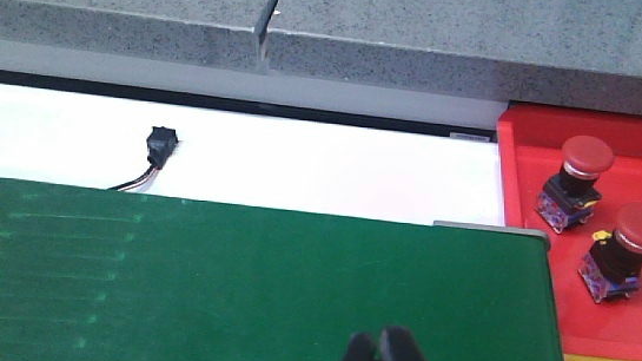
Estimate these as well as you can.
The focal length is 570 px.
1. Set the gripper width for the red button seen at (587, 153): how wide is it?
Maybe 0.036 m.
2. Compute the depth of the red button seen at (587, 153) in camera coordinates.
The depth is 0.431 m.
